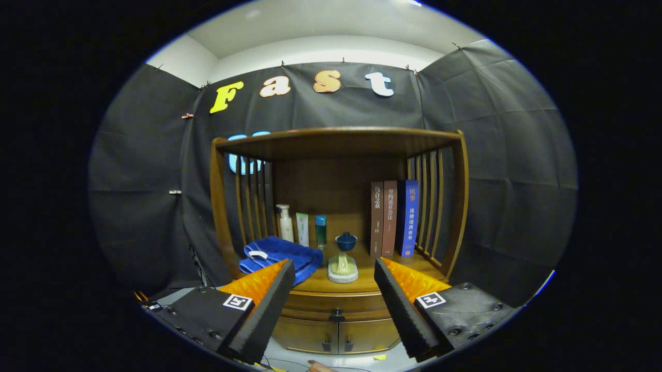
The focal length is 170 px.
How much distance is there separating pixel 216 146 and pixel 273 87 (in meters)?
1.016

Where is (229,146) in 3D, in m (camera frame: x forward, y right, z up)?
(0.317, -0.239, 0.119)

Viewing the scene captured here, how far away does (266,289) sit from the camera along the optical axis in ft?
0.283

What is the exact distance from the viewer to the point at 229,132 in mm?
951

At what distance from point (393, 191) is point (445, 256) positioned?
0.254 meters

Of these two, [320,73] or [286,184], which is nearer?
[286,184]

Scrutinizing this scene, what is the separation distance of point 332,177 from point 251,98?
98.8 centimetres

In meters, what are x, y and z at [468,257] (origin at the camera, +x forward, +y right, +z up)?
(0.631, 0.720, -0.400)

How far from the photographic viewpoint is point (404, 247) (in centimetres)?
45.6

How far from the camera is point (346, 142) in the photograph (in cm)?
36.1

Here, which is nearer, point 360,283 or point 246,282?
point 246,282

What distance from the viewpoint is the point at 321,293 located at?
31.2cm

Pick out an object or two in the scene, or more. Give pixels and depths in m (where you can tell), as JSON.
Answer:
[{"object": "countertop", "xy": [365, 281], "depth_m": 0.352}, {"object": "folded blue towel", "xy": [279, 257]}, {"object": "pale green ornament", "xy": [342, 266], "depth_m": 0.368}, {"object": "brown wooden cabinet", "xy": [335, 206], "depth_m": 0.650}, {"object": "small dark knob", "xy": [336, 313], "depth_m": 0.285}, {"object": "blue cup", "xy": [346, 241], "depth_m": 0.534}]

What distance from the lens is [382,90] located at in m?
0.935

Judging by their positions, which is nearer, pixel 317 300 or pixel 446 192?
pixel 317 300

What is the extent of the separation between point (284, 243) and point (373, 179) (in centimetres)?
41.4

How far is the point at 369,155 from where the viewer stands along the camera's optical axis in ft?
1.903

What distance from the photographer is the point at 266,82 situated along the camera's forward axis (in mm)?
938
